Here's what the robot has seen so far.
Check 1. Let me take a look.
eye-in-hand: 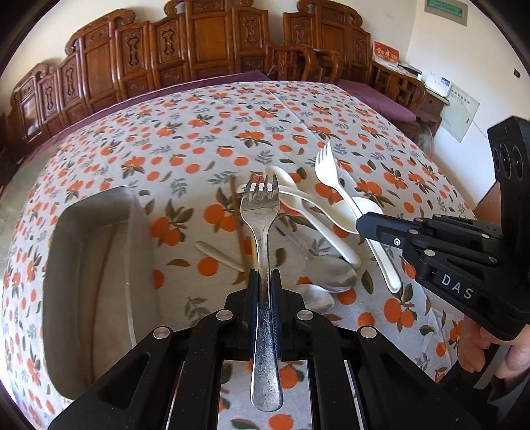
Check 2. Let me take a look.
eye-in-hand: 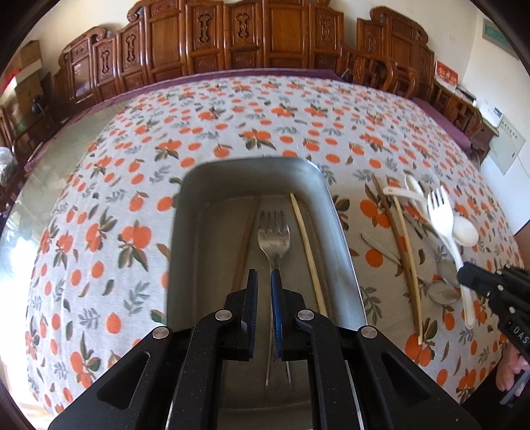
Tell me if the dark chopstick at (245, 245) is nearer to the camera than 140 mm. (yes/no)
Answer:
no
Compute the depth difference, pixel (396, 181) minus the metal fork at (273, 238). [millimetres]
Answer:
76 mm
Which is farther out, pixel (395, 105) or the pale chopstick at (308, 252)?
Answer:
pixel (395, 105)
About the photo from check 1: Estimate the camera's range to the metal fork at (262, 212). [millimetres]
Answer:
141 mm
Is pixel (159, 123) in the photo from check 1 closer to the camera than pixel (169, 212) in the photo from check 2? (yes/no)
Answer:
no
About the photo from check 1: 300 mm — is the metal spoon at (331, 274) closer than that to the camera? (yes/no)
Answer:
yes
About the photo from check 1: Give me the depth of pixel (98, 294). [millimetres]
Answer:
156 mm
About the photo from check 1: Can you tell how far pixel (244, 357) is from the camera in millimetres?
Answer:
67 mm
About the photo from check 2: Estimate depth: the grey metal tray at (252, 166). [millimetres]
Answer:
184 mm
